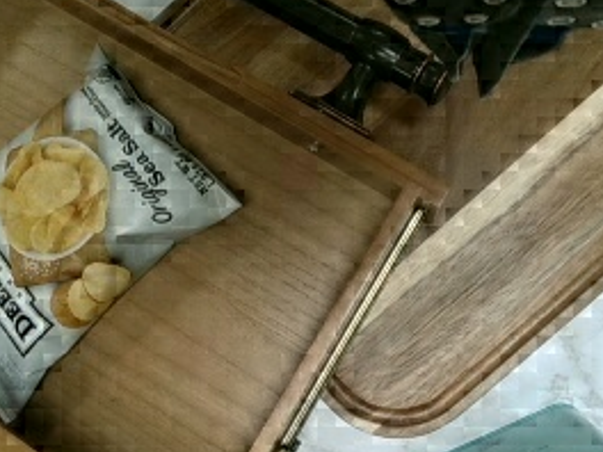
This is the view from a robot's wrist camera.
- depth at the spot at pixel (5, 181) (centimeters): 42
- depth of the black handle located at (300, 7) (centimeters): 38
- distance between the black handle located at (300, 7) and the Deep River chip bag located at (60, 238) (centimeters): 19
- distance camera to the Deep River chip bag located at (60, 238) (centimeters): 40
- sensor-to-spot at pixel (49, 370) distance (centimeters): 44
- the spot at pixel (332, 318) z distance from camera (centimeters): 36
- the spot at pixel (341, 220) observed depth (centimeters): 42
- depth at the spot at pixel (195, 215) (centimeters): 40
